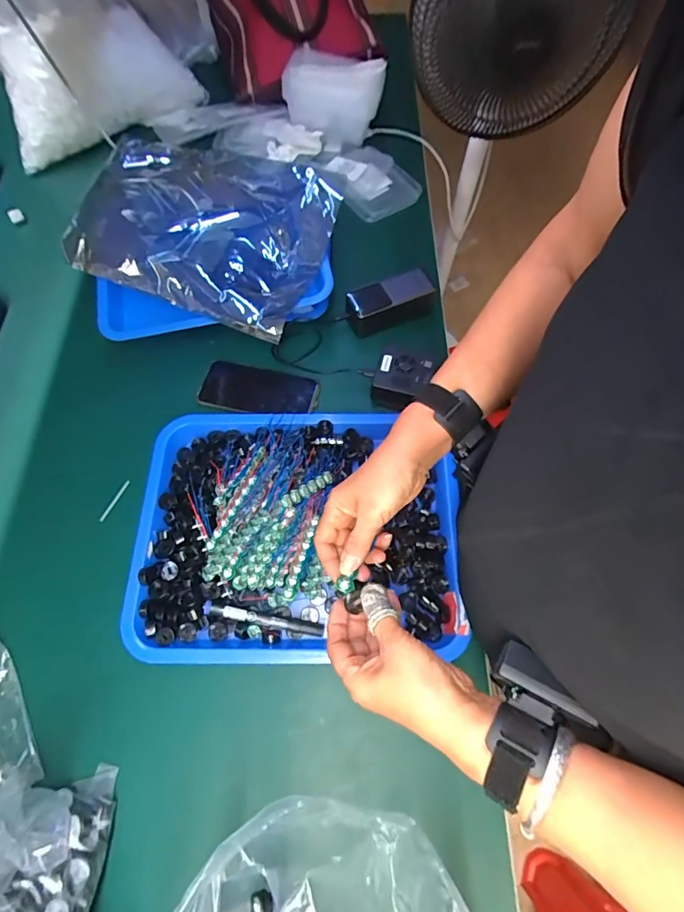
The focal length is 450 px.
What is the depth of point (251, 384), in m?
0.63
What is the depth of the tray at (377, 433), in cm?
52.9
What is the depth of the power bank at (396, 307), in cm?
66.5
